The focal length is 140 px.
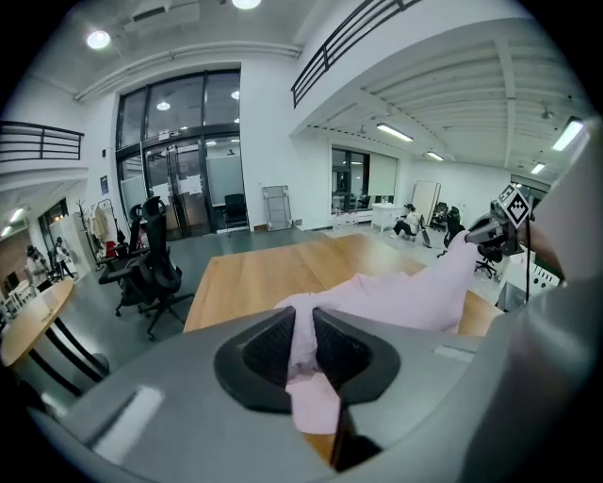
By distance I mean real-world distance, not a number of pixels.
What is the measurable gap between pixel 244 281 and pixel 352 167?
5100 millimetres

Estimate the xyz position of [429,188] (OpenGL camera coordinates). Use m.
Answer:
(5.249, 2.058, -4.405)

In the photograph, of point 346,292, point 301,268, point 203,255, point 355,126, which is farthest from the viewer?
point 355,126

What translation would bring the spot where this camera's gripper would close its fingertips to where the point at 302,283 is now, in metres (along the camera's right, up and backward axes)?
(0.004, -0.115, -0.412)

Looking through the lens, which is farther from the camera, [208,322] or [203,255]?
[203,255]

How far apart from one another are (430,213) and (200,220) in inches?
313.52

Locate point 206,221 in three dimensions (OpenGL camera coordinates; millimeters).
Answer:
(-2467, 467, -3369)

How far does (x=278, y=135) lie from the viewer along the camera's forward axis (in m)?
3.025

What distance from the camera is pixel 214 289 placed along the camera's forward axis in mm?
485

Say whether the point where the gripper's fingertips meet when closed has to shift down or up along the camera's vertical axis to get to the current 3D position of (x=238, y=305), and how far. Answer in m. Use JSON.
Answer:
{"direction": "down", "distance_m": 0.164}

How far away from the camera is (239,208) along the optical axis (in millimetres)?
3346

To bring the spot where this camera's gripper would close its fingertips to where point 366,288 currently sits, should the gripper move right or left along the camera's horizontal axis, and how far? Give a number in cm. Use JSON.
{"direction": "right", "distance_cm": 22.3}

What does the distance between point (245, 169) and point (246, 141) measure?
0.683m

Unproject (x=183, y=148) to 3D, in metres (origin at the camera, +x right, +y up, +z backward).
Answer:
(-2.867, 2.223, -2.549)

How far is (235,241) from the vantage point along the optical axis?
3.086 metres

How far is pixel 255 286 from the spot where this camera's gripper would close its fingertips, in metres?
0.455

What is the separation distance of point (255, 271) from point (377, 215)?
4.397 m

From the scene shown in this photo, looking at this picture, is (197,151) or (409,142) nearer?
(197,151)

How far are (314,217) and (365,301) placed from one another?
3814 mm

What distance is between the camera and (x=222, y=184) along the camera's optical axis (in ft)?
10.676

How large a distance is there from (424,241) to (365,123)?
3.550m

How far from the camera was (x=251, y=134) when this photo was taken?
280.8cm

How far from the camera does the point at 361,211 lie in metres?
4.774

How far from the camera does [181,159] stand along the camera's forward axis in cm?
262.3

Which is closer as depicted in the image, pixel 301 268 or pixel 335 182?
pixel 301 268

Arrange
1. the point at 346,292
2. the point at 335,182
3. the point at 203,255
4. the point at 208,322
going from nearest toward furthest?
the point at 208,322, the point at 346,292, the point at 203,255, the point at 335,182

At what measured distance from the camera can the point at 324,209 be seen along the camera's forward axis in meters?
4.188
